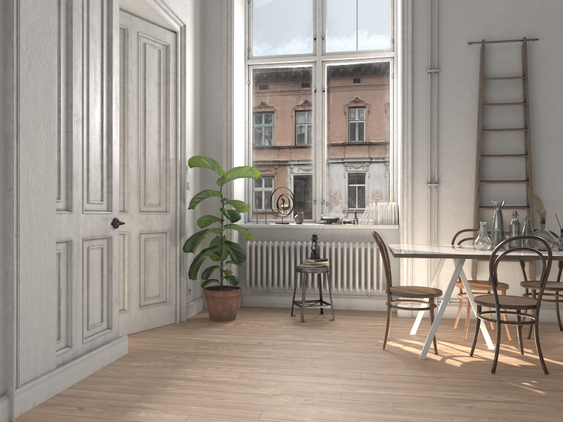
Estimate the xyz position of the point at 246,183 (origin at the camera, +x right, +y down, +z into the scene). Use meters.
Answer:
(-0.42, -0.38, 5.81)

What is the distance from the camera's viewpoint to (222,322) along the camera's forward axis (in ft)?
15.6

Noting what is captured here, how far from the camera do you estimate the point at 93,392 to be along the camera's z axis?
9.46 ft

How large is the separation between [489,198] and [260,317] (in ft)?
8.52

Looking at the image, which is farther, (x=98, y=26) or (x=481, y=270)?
(x=481, y=270)

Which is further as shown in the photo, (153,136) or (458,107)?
(458,107)

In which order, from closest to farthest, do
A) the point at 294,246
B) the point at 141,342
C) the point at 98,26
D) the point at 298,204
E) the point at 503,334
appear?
1. the point at 98,26
2. the point at 141,342
3. the point at 503,334
4. the point at 294,246
5. the point at 298,204

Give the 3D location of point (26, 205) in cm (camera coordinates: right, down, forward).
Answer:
(-138, -5, 264)

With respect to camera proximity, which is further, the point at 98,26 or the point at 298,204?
the point at 298,204

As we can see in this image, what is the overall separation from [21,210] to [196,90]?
2980mm

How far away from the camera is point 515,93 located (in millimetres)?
4853

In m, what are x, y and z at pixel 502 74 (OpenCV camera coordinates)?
(2.21, -1.41, 4.87)

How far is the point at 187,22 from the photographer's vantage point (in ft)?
16.4

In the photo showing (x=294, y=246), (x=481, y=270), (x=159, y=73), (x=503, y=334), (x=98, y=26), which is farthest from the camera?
(x=294, y=246)

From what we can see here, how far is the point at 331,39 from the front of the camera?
5.68 meters

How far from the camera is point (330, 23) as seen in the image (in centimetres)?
568

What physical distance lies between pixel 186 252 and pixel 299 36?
2.92 metres

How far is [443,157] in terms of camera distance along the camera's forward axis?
4.97 meters

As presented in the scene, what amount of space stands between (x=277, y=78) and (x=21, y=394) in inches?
171

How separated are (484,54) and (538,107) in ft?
2.45

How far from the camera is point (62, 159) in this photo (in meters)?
3.01

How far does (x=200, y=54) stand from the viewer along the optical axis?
17.6ft

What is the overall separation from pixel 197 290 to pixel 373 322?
1893 mm
